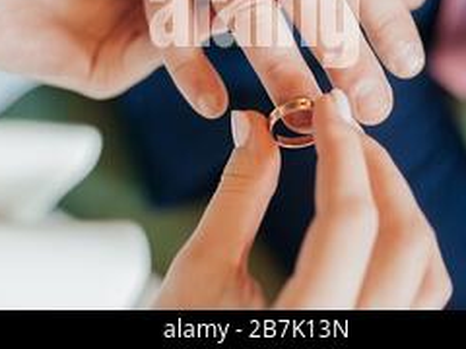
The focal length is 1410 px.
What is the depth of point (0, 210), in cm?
67.9
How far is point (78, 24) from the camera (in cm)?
67.5
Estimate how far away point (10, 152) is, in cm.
68.6
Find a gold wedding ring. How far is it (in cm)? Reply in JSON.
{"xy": [284, 123], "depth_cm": 54.8}
